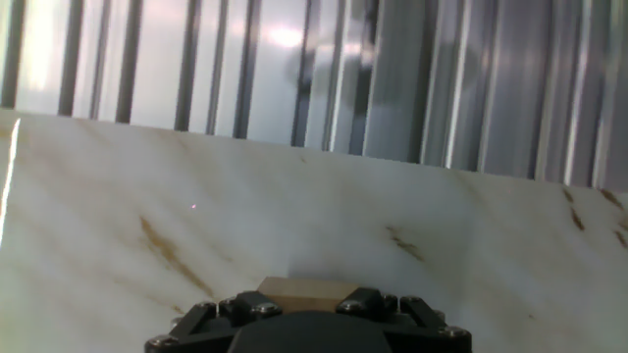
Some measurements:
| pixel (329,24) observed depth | 10.6 inches |
